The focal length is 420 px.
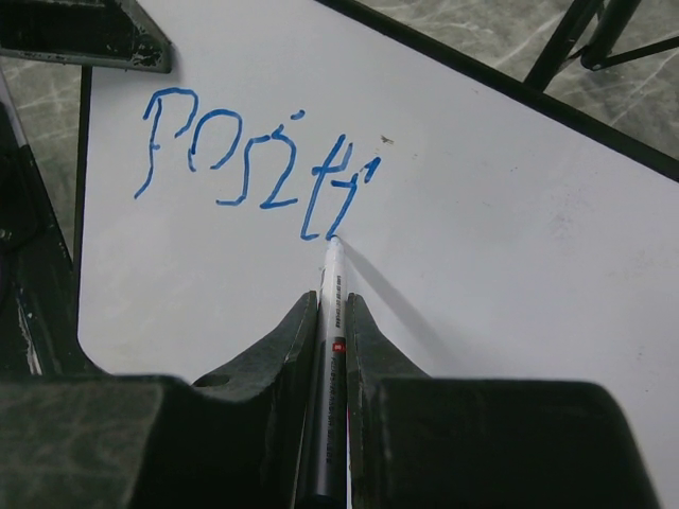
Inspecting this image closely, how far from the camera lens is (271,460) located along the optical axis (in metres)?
0.065

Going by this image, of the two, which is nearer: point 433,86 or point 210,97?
point 433,86

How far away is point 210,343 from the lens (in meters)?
0.247

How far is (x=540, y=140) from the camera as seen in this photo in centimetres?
14.8

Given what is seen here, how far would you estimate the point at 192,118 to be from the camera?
0.642 ft

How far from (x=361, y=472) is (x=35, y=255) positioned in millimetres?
497

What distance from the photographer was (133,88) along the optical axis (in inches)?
7.94

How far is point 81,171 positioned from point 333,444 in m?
0.226

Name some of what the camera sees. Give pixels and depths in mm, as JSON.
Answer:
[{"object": "white marker", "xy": [330, 349], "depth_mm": 118}]

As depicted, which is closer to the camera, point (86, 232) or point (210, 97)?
point (210, 97)

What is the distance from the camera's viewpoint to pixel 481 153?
157 millimetres

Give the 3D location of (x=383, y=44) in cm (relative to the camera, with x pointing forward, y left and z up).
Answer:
(15.4, -1.3, 7.8)

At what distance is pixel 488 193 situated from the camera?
161 mm

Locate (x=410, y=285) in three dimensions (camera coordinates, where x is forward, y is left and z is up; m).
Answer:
(0.188, -0.028, -0.015)

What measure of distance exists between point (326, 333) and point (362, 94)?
0.315 feet

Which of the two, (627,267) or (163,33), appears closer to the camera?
(627,267)

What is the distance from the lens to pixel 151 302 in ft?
0.830

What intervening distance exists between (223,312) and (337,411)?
0.500ft
